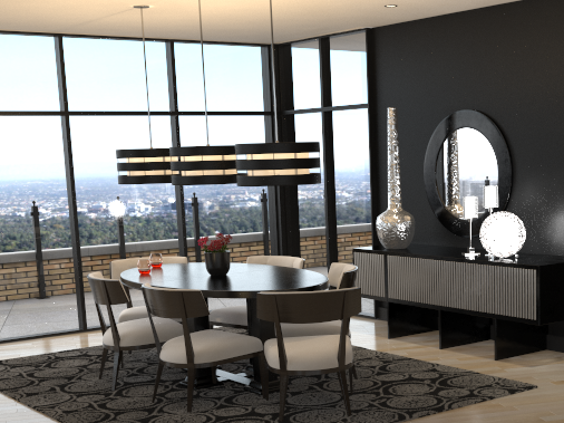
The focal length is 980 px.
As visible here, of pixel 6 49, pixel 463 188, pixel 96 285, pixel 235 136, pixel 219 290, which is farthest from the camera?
pixel 235 136

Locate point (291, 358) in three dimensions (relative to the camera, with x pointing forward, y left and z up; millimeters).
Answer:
(5938, -54, -889)

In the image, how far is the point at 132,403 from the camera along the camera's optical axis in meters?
6.55

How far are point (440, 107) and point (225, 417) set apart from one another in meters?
3.79

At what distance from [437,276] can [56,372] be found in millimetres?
3065

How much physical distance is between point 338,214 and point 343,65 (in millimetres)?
1450

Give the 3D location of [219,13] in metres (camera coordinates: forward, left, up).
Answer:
(8.32, 0.49, 1.57)

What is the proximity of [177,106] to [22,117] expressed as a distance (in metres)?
1.50

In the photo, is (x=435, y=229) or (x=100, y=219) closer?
(x=435, y=229)

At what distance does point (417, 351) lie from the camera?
25.9ft

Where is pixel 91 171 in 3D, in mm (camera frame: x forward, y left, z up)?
(9629, 1772, 358)

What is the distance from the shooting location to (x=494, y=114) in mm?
8074

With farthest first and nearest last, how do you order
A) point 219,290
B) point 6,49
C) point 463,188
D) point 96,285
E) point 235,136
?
point 235,136 → point 6,49 → point 463,188 → point 96,285 → point 219,290

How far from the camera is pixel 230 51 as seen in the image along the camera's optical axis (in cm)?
1039

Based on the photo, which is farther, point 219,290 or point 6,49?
point 6,49

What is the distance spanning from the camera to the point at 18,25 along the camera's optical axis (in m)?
8.81

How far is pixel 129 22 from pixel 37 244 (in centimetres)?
220

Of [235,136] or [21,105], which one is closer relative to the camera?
[21,105]

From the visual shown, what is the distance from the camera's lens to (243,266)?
767 cm

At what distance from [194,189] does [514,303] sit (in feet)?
13.4

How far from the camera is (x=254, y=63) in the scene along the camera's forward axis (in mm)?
10544

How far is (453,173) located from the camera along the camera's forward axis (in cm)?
850

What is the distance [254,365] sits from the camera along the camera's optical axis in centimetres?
672
